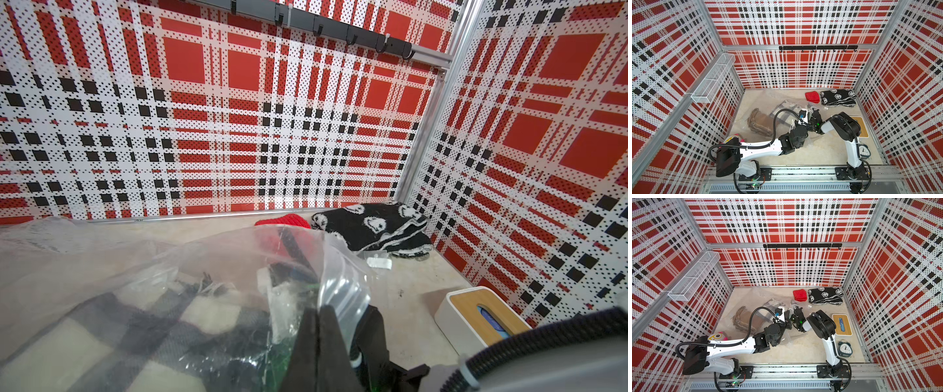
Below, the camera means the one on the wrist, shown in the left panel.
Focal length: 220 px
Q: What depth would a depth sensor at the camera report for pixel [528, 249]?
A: Approximately 19.8 inches.
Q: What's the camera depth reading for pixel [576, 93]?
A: Somewhere near 16.8 inches.
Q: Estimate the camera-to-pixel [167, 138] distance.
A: Approximately 20.3 inches.
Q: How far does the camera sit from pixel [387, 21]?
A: It's about 21.3 inches away.
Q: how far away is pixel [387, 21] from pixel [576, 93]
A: About 16.1 inches.
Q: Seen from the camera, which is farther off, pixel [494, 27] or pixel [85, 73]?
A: It's pixel [494, 27].
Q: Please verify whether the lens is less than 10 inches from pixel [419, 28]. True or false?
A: false
